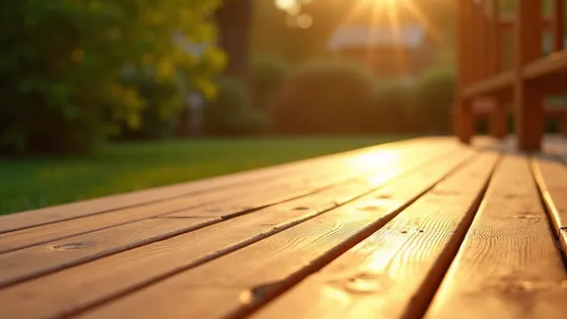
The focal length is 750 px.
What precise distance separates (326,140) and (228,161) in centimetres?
509

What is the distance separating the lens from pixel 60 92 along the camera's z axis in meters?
5.72

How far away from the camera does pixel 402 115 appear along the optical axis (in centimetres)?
1464

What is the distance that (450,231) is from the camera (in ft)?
3.91

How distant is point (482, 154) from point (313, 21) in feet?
107

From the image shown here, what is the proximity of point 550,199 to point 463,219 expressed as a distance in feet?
1.42

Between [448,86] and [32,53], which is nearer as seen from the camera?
[32,53]

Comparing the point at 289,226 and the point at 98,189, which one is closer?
the point at 289,226

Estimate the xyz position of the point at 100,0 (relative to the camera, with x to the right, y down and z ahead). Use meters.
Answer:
(-1.53, -1.33, 6.29)

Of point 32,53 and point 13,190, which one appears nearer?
point 13,190

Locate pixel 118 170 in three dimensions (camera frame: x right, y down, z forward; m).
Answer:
(-1.02, 0.07, 4.64)

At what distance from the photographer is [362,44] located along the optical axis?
3236 cm

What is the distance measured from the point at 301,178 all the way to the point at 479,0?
327cm

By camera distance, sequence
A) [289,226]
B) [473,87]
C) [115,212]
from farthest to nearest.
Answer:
[473,87]
[115,212]
[289,226]

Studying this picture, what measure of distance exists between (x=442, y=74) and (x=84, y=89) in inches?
374

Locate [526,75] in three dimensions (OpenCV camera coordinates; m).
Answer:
(1.20, -0.42, 3.66)

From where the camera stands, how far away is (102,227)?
4.38 feet

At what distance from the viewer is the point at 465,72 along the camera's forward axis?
19.4 feet

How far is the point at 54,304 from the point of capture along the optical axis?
0.74 metres

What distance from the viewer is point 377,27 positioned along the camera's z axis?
1355 inches

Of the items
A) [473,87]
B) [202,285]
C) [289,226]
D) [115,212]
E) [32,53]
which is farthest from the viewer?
[32,53]

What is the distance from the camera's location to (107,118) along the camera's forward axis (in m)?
7.19

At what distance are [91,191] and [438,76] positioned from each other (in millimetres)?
11910
